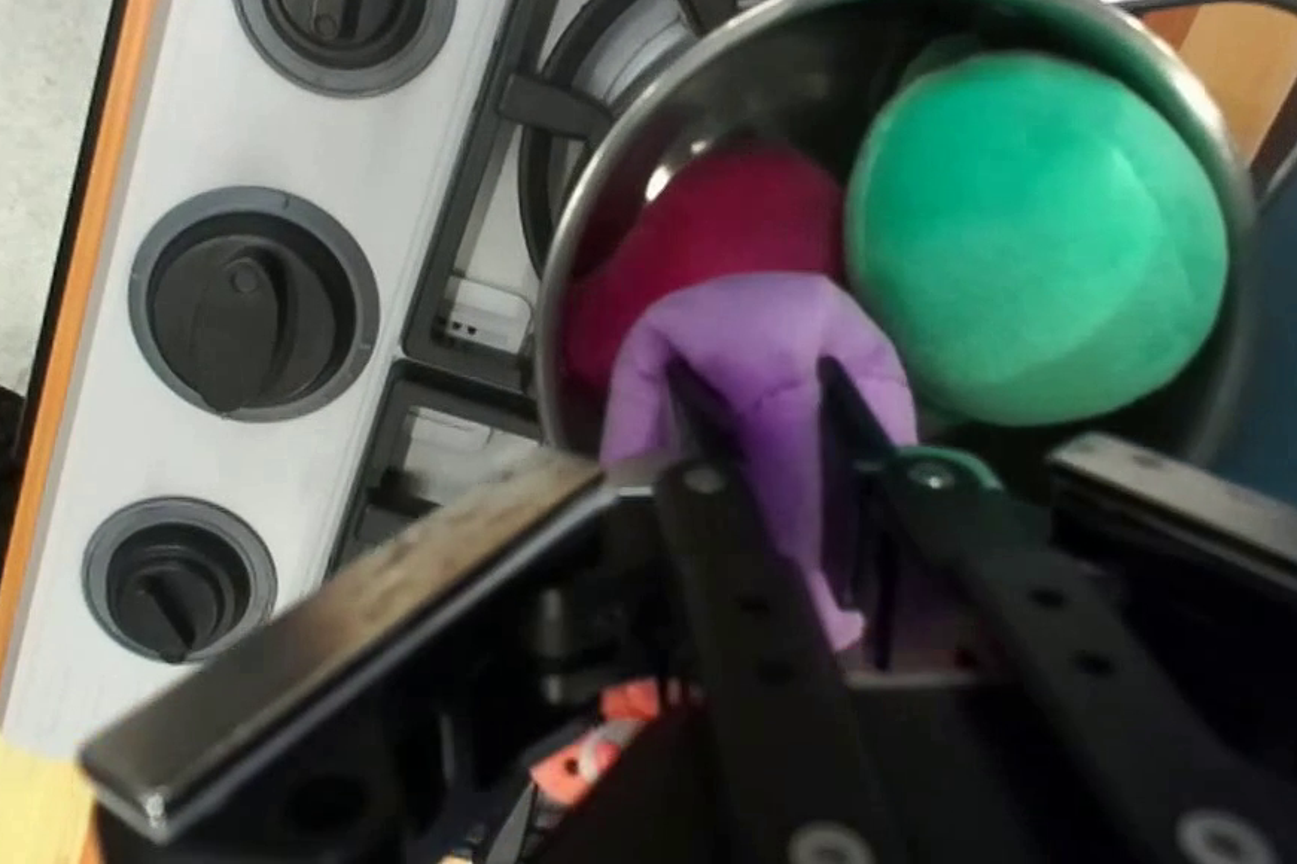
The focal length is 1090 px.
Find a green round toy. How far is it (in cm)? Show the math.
Position in the image: (1037, 225)
Endpoints: (934, 71), (1131, 401)
Span in pixels = sqrt((1131 - 934)**2 + (401 - 71)**2) = 384 px
Physical span ~ 5.9 cm
Distance = focal length * physical span / span in pixels = 1090 * 5.9 / 384 = 16.7 cm
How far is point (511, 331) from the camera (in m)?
0.258
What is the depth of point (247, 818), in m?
0.081
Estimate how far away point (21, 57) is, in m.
0.722
